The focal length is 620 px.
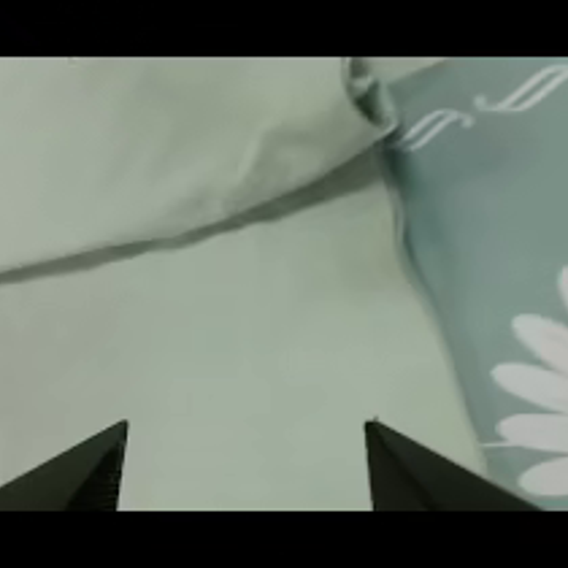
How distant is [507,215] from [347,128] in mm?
63

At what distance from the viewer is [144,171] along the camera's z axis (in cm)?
27.7

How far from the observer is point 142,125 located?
272 millimetres

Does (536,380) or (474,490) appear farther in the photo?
(536,380)

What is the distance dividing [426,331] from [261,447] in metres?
0.103

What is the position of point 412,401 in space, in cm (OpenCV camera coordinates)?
(5.1, 4.7, 24.9)

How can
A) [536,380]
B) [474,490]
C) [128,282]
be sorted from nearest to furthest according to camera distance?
1. [474,490]
2. [536,380]
3. [128,282]

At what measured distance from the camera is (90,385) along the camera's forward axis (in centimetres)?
34.0

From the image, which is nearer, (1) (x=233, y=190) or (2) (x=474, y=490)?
(2) (x=474, y=490)

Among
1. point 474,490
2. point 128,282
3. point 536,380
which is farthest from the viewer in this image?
point 128,282

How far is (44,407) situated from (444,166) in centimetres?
27.4

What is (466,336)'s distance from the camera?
0.759ft

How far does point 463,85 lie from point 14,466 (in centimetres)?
35.2

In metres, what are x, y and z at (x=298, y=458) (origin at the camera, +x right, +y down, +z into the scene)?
(0.007, 0.080, 0.282)

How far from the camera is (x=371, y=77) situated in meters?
0.222

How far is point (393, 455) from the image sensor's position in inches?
6.66

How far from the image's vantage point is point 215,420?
0.987ft

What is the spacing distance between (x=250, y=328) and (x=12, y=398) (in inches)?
7.62

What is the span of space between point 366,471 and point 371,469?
83mm

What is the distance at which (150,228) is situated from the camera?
284 mm

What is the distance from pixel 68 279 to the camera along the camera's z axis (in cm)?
32.3

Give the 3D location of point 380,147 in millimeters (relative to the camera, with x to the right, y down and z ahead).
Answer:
(34, -49, 227)

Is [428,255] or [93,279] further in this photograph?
[93,279]
